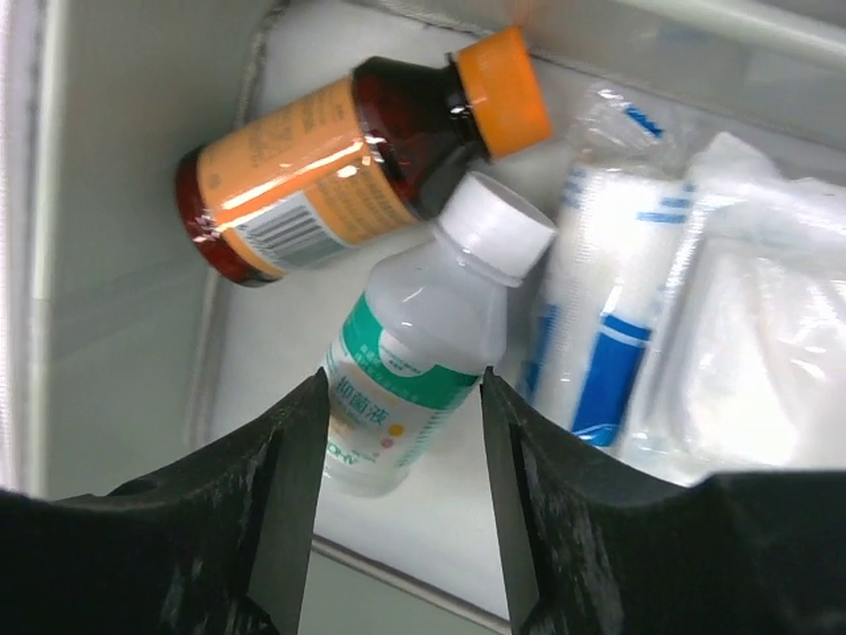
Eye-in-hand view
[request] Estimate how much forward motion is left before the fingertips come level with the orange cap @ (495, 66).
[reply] It's 40 mm.
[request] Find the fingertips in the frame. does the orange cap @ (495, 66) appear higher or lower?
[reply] In the frame, the orange cap @ (495, 66) appears higher than the fingertips.
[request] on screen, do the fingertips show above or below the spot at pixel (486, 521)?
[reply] The fingertips appear above the spot at pixel (486, 521) in the image.
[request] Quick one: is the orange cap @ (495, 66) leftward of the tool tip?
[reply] No.
